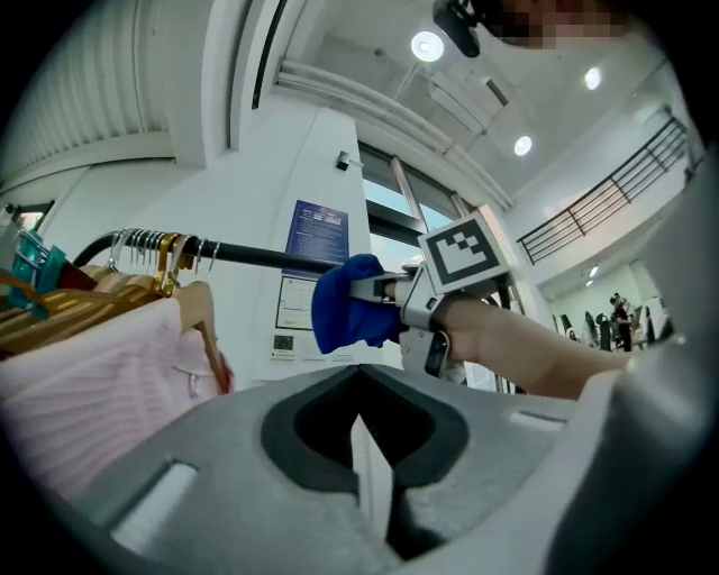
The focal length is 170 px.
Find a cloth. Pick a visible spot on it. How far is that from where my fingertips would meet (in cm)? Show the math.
Where the fingertips would meet: at (370, 362), depth ≈ 11.0 cm
Cloth: at (349, 307), depth ≈ 23.1 cm
Forward = object depth - fingertip depth = 23.1 - 11.0 = 12.1 cm
Right of the fingertips ≈ -2.1 cm
Down from the fingertips ≈ -2.3 cm
Total distance = sqrt(forward^2 + right^2 + down^2) = sqrt(12.1^2 + (-2.1)^2 + (-2.3)^2) = 12.5 cm
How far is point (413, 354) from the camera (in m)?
0.16
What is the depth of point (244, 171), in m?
0.76
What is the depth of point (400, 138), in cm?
231.9
